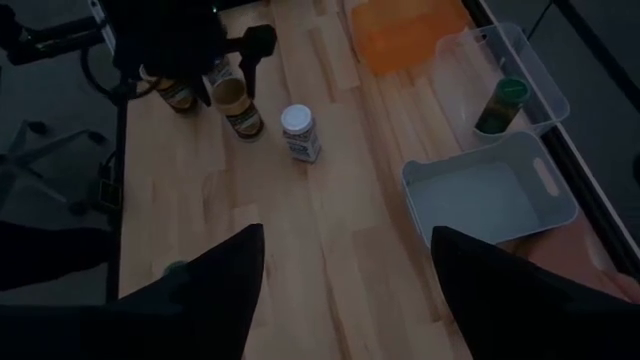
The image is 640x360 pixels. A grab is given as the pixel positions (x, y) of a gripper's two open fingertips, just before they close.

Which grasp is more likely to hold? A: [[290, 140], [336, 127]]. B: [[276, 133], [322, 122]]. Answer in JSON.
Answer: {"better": "B", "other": "finger_hits_object"}

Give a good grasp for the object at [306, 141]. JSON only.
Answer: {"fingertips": [[277, 136], [321, 122]]}

